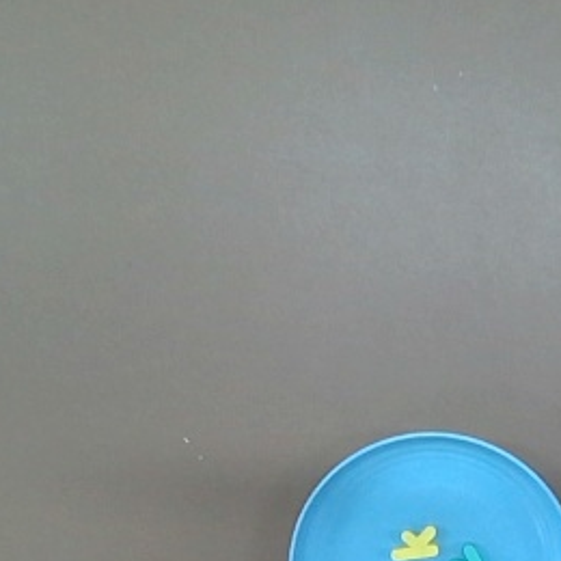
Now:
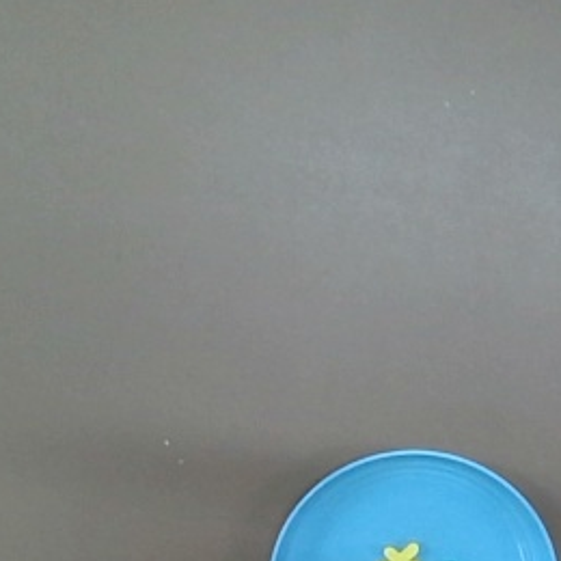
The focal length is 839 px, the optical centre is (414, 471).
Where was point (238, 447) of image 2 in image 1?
[253, 440]
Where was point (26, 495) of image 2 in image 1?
[57, 497]
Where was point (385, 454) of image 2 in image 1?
[394, 437]
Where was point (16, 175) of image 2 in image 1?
[29, 191]
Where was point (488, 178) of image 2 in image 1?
[482, 157]
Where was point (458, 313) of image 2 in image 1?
[460, 294]
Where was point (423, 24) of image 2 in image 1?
[408, 11]
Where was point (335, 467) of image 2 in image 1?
[349, 454]
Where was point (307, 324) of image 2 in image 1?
[313, 315]
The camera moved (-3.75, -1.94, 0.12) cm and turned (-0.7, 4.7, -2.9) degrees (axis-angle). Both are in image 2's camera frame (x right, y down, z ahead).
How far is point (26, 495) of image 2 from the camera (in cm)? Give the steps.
In image 1: (57, 497)
Lens distortion: small
Corrected for the turn = (57, 497) rotated by (0.7, -4.7, 2.9) degrees = (-28, 467)
Parallax in x = -28 - 26 = -54 px
Pixels from centre = -28 - 414 = -442 px
Depth = (focal length × move right - pixels from centre × move ahead) / parallax = (839 × (-3.75) - (-442) × 0.12) / (-54) = (-3146.25 - (-53.04)) / (-54) = -3093.21 / (-54) = 57.3 cm
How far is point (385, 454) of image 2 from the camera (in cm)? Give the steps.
In image 1: (394, 437)
Lens distortion: small
Corrected for the turn = (394, 437) rotated by (0.7, -4.7, 2.9) degrees = (327, 424)
Parallax in x = 327 - 385 = -58 px
Pixels from centre = 327 - 414 = -87 px
Depth = (focal length × move right - pixels from centre × move ahead) / parallax = (839 × (-3.75) - (-87) × 0.12) / (-58) = (-3146.25 - (-10.44)) / (-58) = -3135.81 / (-58) = 54.1 cm
